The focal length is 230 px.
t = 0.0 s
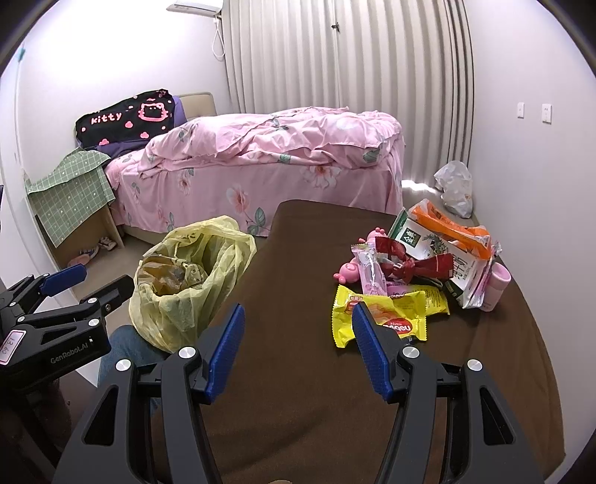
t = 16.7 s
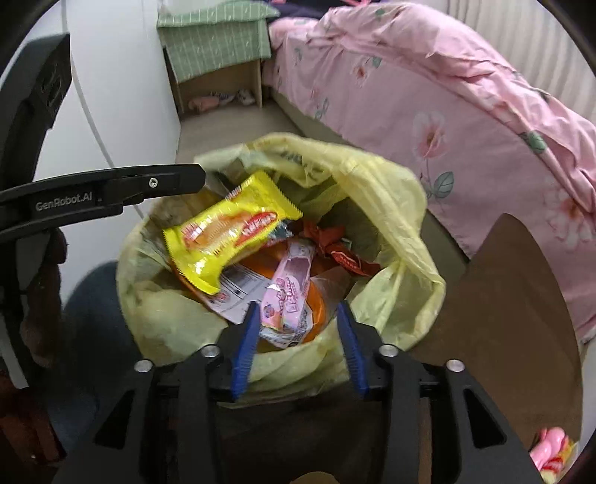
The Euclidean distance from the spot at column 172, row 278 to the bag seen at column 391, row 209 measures 7 inches.
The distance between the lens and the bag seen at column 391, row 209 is 6 inches.
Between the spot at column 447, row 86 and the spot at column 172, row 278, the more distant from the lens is the spot at column 447, row 86.
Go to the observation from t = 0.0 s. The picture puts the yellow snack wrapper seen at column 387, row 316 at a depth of 10 inches.
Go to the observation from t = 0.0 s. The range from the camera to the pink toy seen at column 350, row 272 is 12 inches.
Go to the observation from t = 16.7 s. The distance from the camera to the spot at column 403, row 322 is 5 inches.
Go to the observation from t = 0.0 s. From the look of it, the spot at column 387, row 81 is 63 inches from the camera.
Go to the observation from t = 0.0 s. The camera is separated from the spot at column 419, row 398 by 2 inches.
